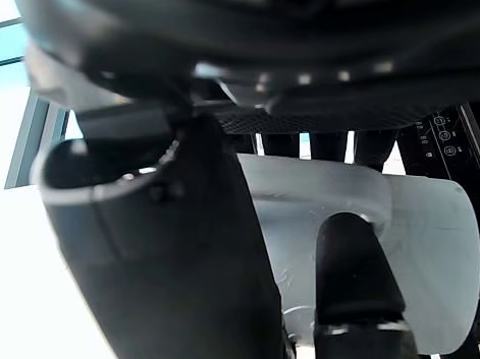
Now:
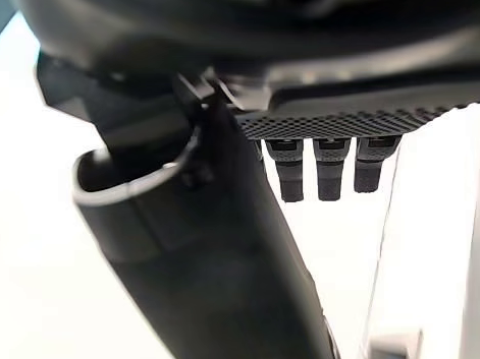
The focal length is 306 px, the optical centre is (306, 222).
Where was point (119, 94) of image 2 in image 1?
on the gripper
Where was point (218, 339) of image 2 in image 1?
on the gripper
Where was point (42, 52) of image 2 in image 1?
on the gripper
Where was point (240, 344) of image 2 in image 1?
on the gripper
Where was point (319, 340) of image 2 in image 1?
on the gripper
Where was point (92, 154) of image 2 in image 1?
on the gripper
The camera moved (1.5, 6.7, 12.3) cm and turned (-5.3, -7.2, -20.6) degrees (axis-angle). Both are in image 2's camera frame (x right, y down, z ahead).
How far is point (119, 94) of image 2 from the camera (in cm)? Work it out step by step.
Same point in image 1: it moves with the camera, so can't triangulate
Estimated depth ≈ 5.0 cm
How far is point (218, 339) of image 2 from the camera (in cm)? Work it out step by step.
Same point in image 1: it moves with the camera, so can't triangulate
Estimated depth ≈ 6.5 cm
